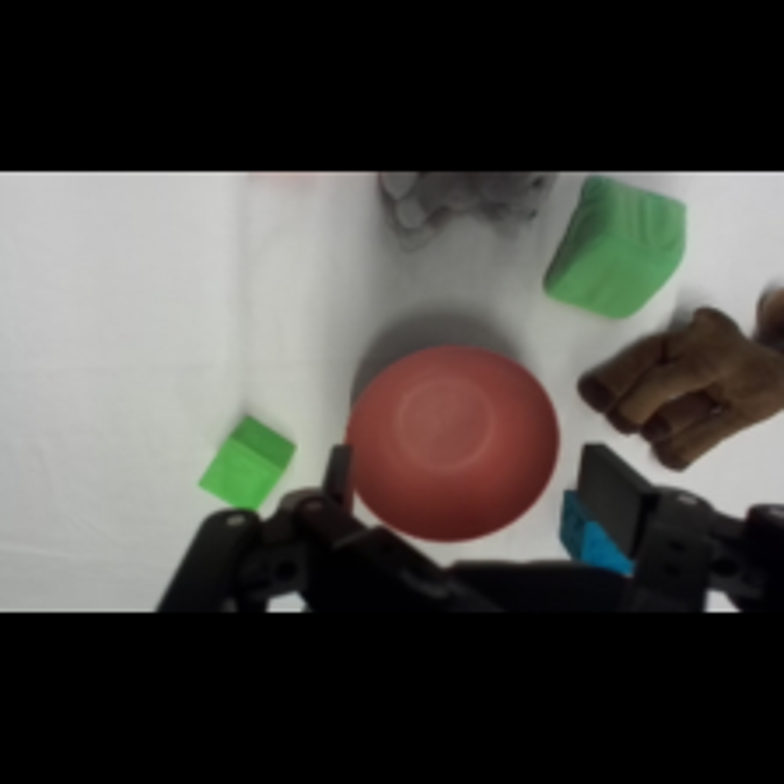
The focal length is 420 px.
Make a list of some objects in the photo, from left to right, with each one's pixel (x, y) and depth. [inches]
- green block: [250, 463]; 14.4 in
- red bowl: [449, 442]; 15.9 in
- blue block: [586, 540]; 14.8 in
- green block: [621, 246]; 12.2 in
- brown stuffed animal: [687, 390]; 13.8 in

